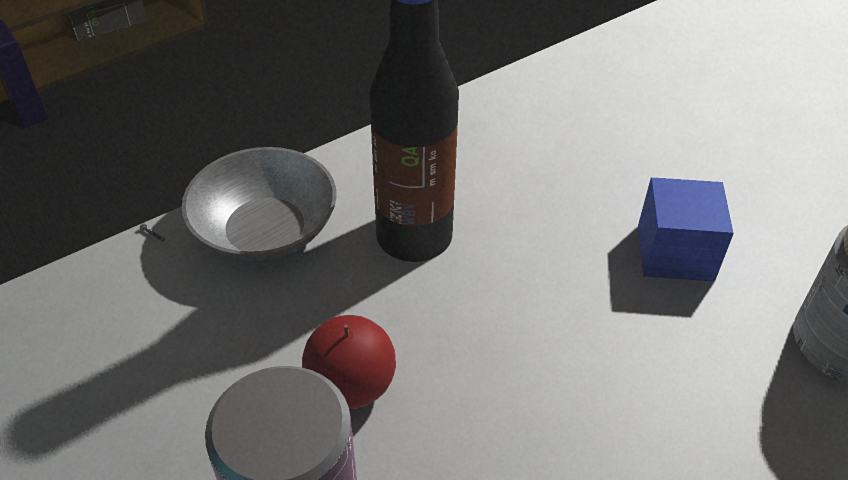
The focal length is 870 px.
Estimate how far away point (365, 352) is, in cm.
54.3
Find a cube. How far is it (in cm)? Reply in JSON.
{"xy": [684, 229], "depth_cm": 61.6}
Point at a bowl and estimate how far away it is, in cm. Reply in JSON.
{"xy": [259, 203], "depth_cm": 70.0}
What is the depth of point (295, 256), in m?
0.67
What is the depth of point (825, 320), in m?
0.57
